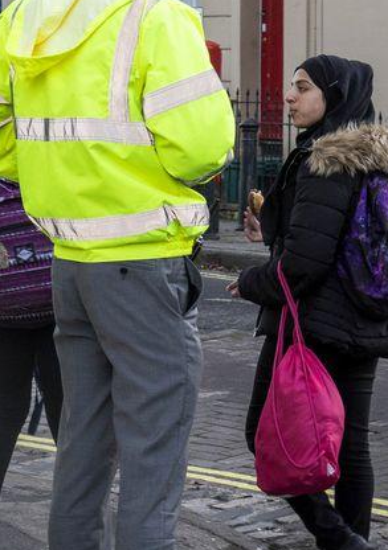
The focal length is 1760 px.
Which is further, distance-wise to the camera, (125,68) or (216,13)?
(216,13)

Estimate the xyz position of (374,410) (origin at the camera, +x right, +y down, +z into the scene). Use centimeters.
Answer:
(95, 72, 938)

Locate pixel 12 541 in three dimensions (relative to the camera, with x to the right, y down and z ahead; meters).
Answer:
(-0.68, 1.00, 6.59)

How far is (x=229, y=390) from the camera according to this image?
33.0 ft

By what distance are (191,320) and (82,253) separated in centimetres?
35

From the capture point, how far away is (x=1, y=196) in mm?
5742

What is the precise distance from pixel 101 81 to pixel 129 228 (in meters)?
0.37

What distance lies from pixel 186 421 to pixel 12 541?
222 cm

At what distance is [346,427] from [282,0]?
1543 centimetres

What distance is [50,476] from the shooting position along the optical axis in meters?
7.95

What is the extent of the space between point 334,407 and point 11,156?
4.51 ft

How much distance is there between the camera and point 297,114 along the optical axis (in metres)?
5.87

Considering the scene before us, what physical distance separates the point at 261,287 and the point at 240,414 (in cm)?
373

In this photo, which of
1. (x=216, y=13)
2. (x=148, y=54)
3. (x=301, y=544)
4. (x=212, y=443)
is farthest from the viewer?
(x=216, y=13)

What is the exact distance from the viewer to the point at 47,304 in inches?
224

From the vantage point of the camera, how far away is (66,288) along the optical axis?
4.57 metres

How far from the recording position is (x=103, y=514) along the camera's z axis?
15.5 ft

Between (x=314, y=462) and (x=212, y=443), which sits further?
(x=212, y=443)

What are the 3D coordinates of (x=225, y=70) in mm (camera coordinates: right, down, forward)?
(379, -2437, 20991)

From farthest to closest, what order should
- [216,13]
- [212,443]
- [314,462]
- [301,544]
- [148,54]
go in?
[216,13] > [212,443] > [301,544] > [314,462] > [148,54]

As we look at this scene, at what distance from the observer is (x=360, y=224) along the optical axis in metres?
5.63

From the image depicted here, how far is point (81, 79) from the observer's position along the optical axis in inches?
174

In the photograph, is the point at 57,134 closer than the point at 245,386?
Yes
